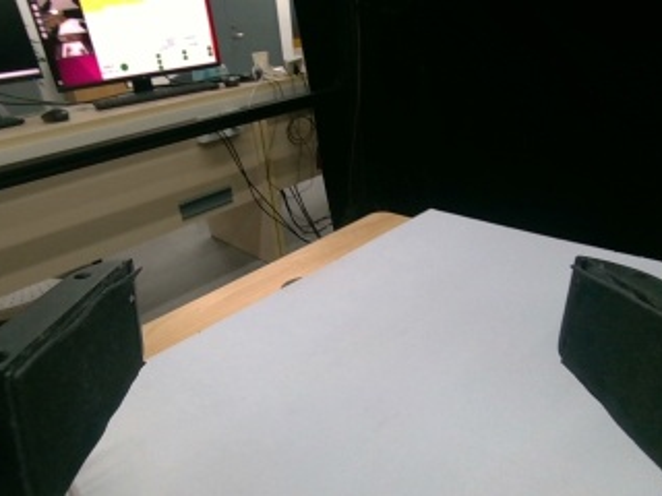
- pixel 447,195 depth: 163.7 centimeters.
- pixel 538,273 camera depth: 50.3 centimeters.
- nearest to cam (pixel 572,426|pixel 435,195): Pixel 572,426.
- pixel 435,195 ↔ pixel 284,439 distance: 145.2 centimeters.
- pixel 284,439 depth: 32.9 centimeters.
- closer to viewer pixel 278,463 vs pixel 286,273: Pixel 278,463.
- range pixel 286,273 to pixel 447,195: 116.3 centimeters.
